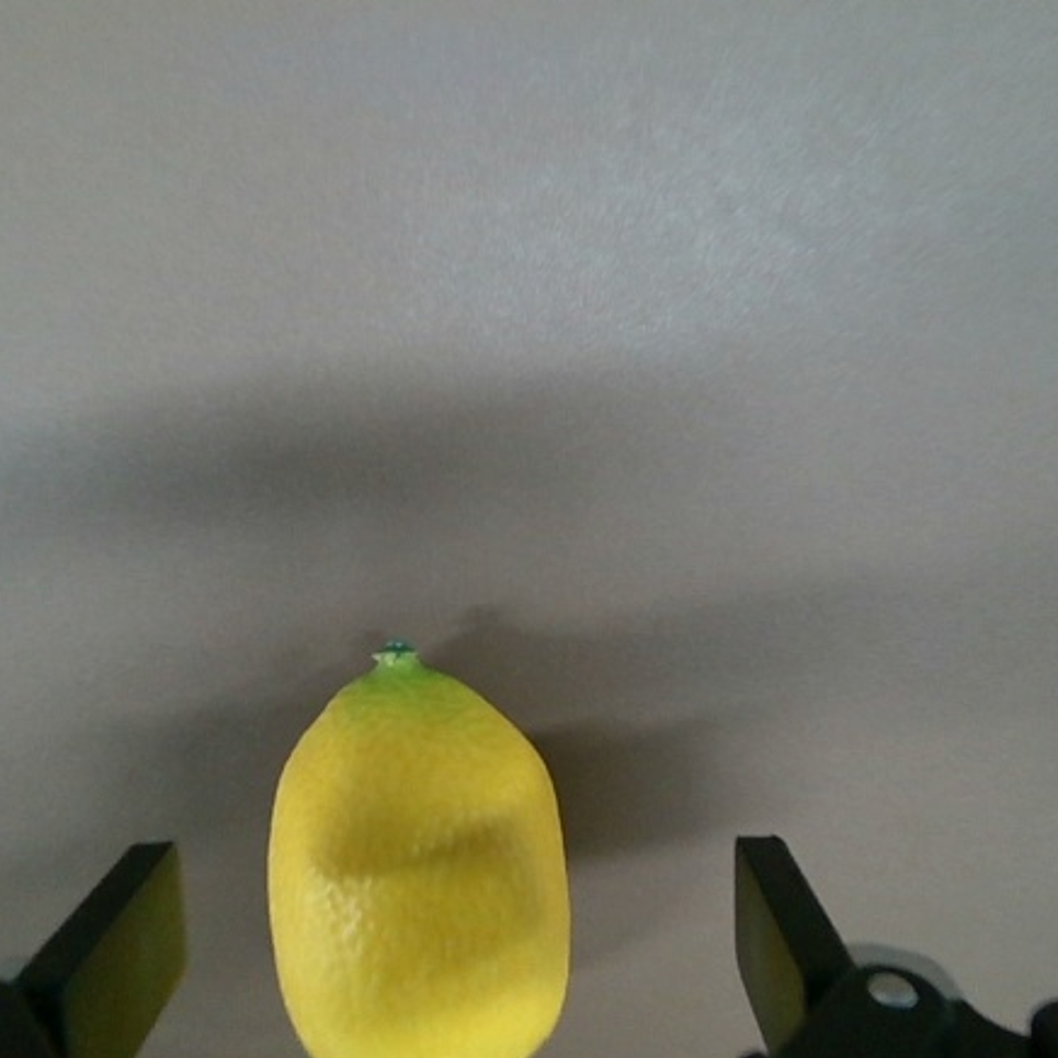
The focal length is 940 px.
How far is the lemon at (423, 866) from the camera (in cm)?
17.6
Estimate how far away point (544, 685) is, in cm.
20.7
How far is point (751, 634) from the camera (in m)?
0.20
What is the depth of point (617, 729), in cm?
20.9
